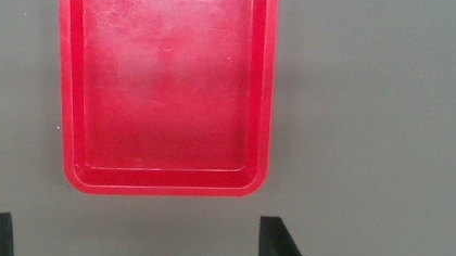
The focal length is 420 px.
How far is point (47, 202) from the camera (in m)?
0.582
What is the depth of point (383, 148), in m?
0.568
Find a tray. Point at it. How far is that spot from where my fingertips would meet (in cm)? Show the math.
Where the fingertips would meet: at (140, 225), depth ≈ 16.4 cm
Tray: at (168, 11), depth ≈ 53.6 cm
Ahead = object depth - fingertip depth = 53.6 - 16.4 = 37.2 cm
Right of the fingertips ≈ 1.2 cm
Down from the fingertips ≈ -13.7 cm
Straight-line distance = √(ahead² + right² + down²) = √(37.2² + 1.2² + (-13.7)²) = 39.7 cm
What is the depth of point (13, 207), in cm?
58.4
